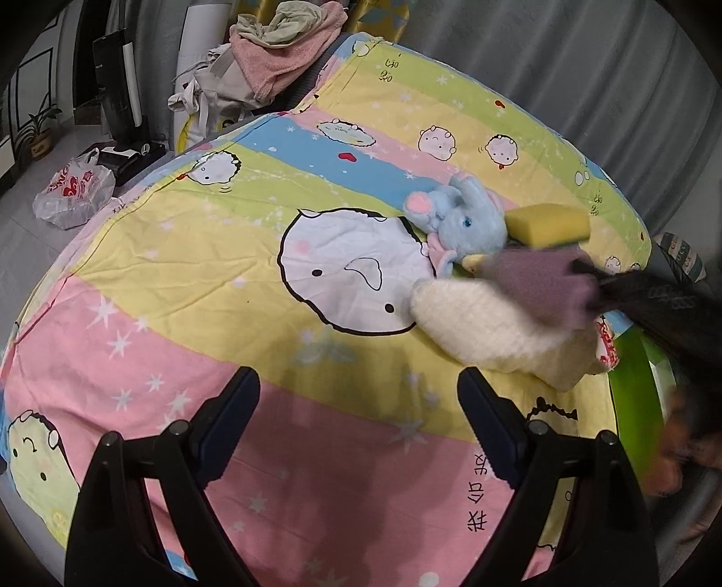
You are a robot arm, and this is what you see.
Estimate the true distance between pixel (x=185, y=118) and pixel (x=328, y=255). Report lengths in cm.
~64.9 cm.
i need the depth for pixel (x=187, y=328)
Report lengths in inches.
~5.9 in.
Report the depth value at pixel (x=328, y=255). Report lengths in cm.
~22.7 cm.
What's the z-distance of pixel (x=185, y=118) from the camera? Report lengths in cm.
~49.0 cm.
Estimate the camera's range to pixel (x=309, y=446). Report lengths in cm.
~13.6 cm.
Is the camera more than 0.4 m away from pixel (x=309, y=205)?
No.
